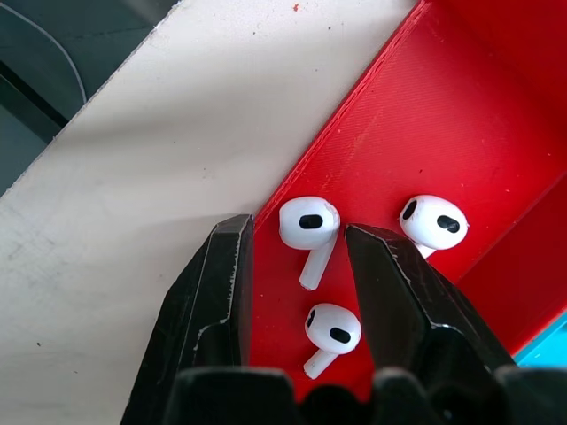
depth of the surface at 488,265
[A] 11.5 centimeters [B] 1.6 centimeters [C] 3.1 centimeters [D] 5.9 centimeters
A
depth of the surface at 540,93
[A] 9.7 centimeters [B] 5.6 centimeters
A
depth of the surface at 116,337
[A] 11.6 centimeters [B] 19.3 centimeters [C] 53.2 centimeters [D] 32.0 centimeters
A
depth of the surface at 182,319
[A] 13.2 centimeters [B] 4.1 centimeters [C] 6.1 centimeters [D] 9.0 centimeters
C
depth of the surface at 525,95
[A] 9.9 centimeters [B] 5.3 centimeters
A
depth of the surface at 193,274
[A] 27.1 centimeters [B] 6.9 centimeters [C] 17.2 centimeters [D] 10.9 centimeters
B
